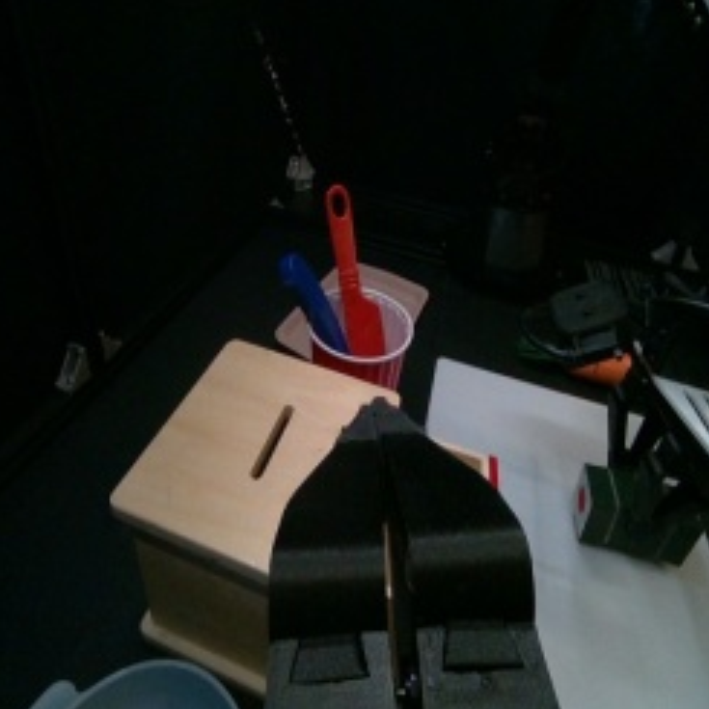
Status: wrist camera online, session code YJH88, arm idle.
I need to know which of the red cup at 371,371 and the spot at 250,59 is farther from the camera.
the spot at 250,59

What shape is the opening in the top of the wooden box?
A long, narrow slot

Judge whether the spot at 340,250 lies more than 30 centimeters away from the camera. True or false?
true

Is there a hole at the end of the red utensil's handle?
Yes, the red handle has a hole at its end.

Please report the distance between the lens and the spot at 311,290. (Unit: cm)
34.6 centimeters

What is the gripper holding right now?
It doesn't appear to be holding anything, as its jaws look closed and empty.

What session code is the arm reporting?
YJH88

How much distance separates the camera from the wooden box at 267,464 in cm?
27.2 centimeters

